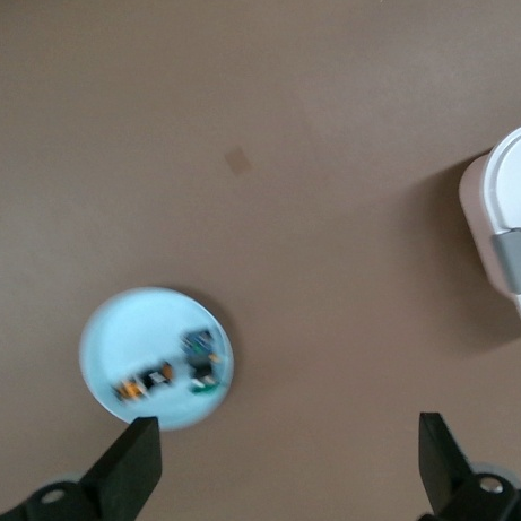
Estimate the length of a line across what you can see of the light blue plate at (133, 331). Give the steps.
Actual size ≈ 19.2 cm
Edges: (81, 342), (232, 372)
Size in the image = √((232 − 81)² + (372 − 342)²) = 154 px
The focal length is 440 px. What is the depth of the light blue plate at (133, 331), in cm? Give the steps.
Distance = focal length × actual size ÷ size in the image = 440 × 19.2 ÷ 154 = 54.9 cm
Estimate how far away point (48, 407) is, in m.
0.57
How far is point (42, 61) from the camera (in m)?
0.51
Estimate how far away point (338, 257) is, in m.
0.57
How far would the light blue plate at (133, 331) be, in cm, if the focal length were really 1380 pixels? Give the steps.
Distance = focal length × actual size ÷ size in the image = 1380 × 19.2 ÷ 154 = 172.1 cm
